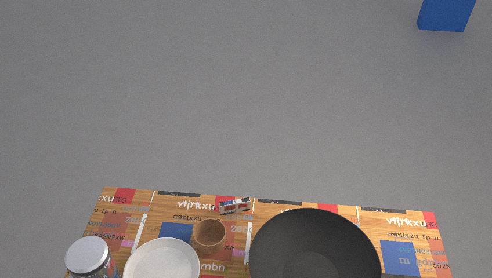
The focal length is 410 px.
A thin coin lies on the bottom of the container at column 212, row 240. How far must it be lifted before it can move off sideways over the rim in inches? 1.2
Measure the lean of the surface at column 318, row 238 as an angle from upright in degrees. 61
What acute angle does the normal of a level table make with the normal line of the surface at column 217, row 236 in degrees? 0
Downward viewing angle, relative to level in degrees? 44
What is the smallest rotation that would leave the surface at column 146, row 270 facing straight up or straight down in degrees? 0
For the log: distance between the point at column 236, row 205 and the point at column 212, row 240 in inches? 3.4
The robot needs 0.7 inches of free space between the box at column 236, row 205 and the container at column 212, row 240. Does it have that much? Yes.
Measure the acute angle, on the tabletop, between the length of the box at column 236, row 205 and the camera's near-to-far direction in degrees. 77
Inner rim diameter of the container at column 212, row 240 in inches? 2.3
